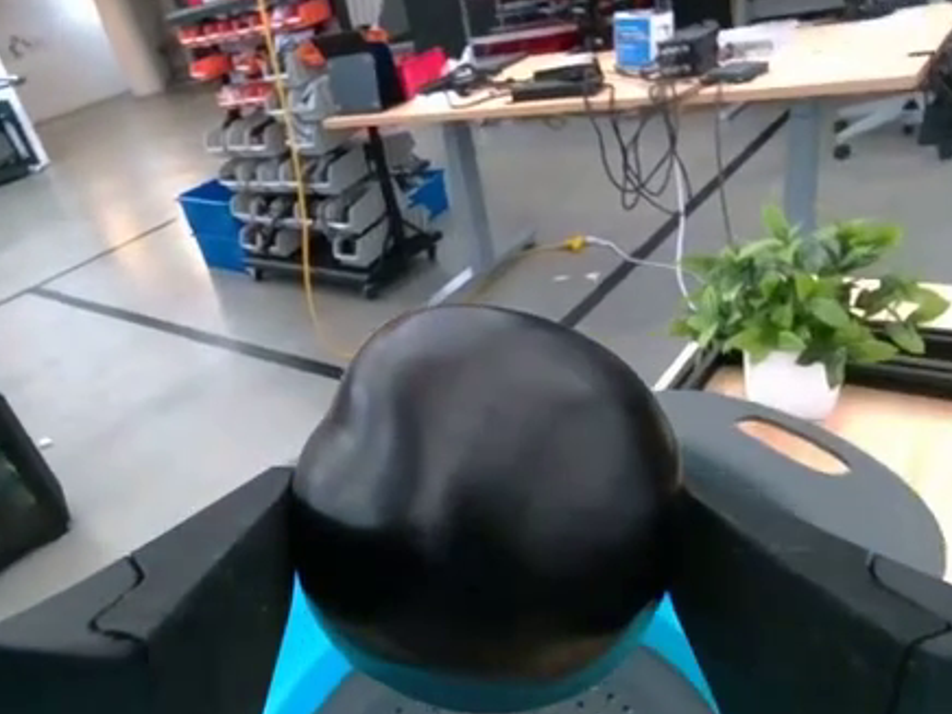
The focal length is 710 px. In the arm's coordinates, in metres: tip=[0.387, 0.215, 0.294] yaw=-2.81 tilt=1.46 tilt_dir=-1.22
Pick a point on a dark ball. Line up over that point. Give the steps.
Dark ball: at (481, 507)
Spot straight below the gripper: (481, 506)
Error right in the picture ≈ 0.001 m
Error up in the picture ≈ -0.021 m
Picture right, in the arm's axes = (cos(yaw), sin(yaw)) = (cos(-2.81), sin(-2.81)) = (-0.946, -0.326)
Picture up, in the arm's axes = (-sin(yaw), cos(yaw)) = (0.326, -0.946)
Move = error right · picture right + error up · picture up = 0.001 · (-0.946, -0.326) + (-0.021) · (0.326, -0.946) = (-0.008, 0.020) m
Goal = tip + move = (0.387, 0.215) + (-0.008, 0.020) = (0.379, 0.235) m
Distance to move = √((-0.008)² + 0.020²) = 0.022 m
Lined up before moving (within 0.02 m)? 0.022 ≥ 0.02, so no
